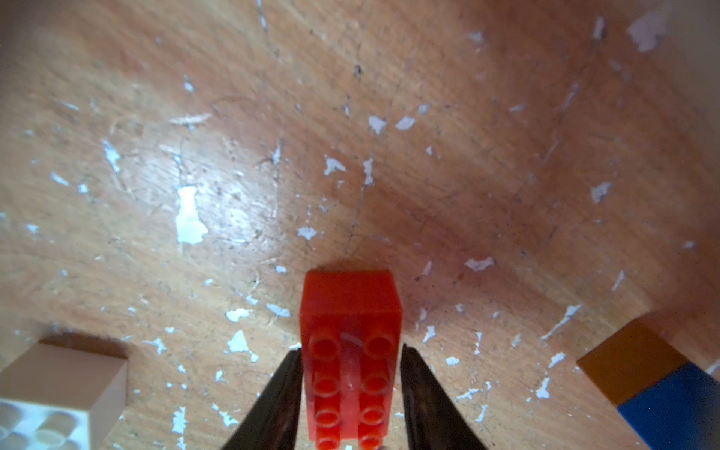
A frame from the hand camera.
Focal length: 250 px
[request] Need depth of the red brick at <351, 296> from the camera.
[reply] 81 mm
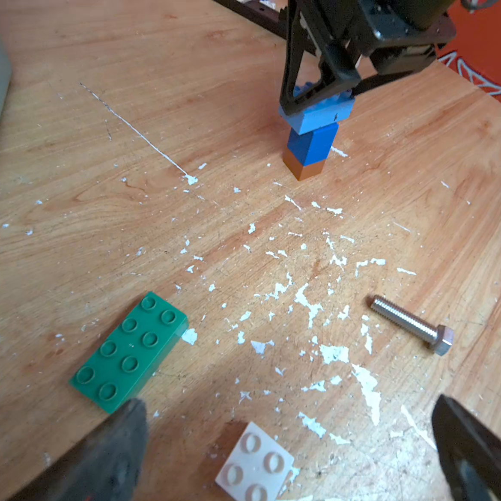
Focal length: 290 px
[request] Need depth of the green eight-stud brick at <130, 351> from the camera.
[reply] 177 mm
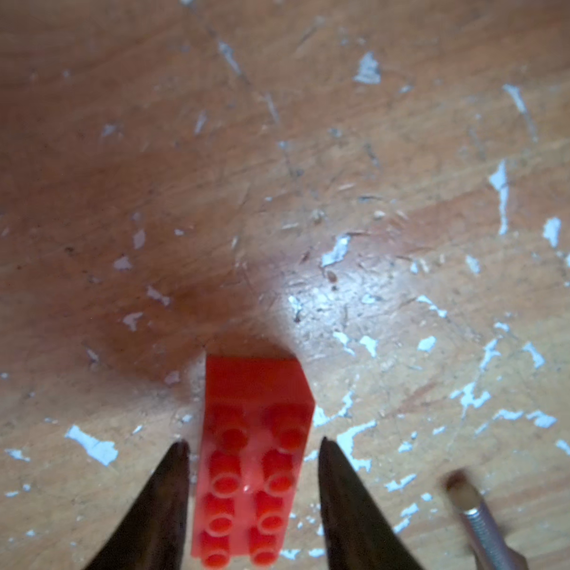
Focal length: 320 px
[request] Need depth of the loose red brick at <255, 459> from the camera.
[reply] 90 mm
